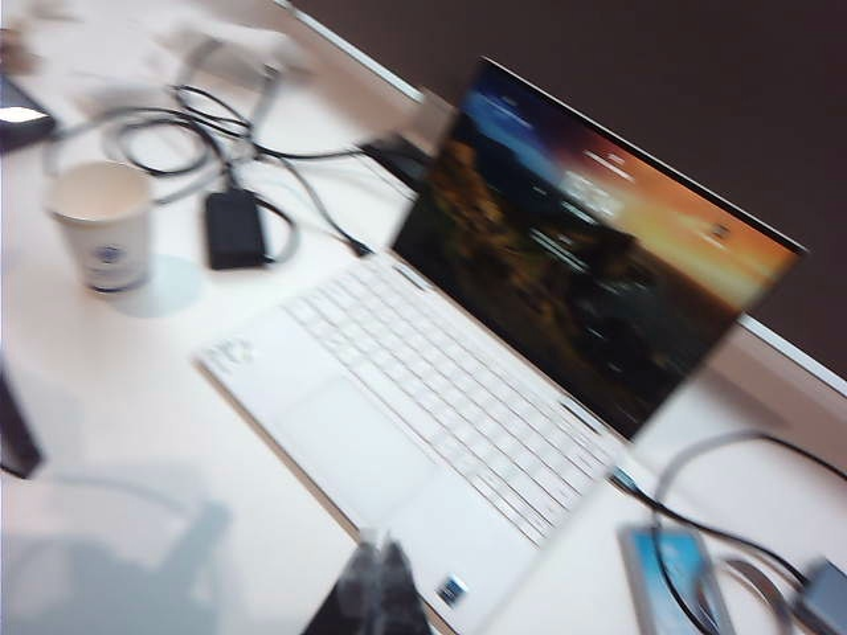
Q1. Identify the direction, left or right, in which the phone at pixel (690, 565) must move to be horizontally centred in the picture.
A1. left

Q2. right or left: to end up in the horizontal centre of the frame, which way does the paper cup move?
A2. right

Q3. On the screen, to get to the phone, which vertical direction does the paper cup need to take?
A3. down

